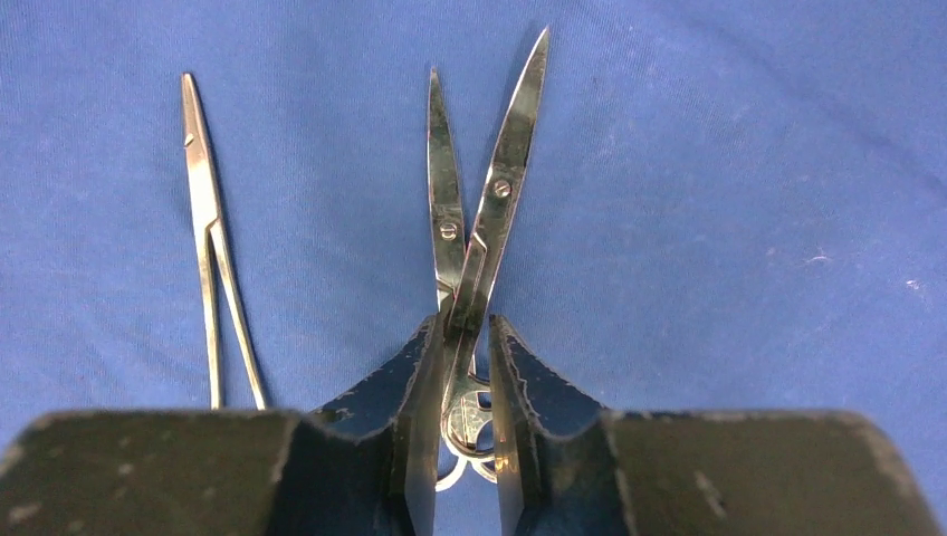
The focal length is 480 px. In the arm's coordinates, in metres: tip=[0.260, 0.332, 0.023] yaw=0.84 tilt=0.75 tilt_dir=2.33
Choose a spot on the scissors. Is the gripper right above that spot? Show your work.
Scissors: pixel (465, 265)
Spot straight below the gripper: (465, 322)
Error right in the image ~ 0.000 m
Error up in the image ~ 0.018 m
Image right, in the arm's axes = (cos(yaw), sin(yaw)) = (cos(0.84), sin(0.84)) = (0.667, 0.745)
Image up, in the arm's axes = (-sin(yaw), cos(yaw)) = (-0.745, 0.667)
Move = error right * image right + error up * image up = 0.000 * (0.667, 0.745) + 0.018 * (-0.745, 0.667) = (-0.013, 0.012) m
New position = tip + move = (0.260, 0.332) + (-0.013, 0.012) = (0.247, 0.344) m
Distance to move = sqrt((-0.013)**2 + 0.012**2) = 0.018 m
Lined up (within 0.02 m)? 0.018 < 0.02, so yes
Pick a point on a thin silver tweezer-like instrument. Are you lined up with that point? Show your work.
Thin silver tweezer-like instrument: pixel (202, 175)
Spot straight below the gripper: (465, 322)
Error right in the image ~ -0.078 m
Error up in the image ~ 0.045 m
Image right, in the arm's axes = (cos(yaw), sin(yaw)) = (cos(0.84), sin(0.84)) = (0.667, 0.745)
Image up, in the arm's axes = (-sin(yaw), cos(yaw)) = (-0.745, 0.667)
Move = error right * image right + error up * image up = -0.078 * (0.667, 0.745) + 0.045 * (-0.745, 0.667) = (-0.086, -0.028) m
New position = tip + move = (0.260, 0.332) + (-0.086, -0.028) = (0.174, 0.304) m
Distance to move = sqrt((-0.086)**2 + (-0.028)**2) = 0.090 m
Lined up (within 0.02 m)? 0.090 >= 0.02, so no
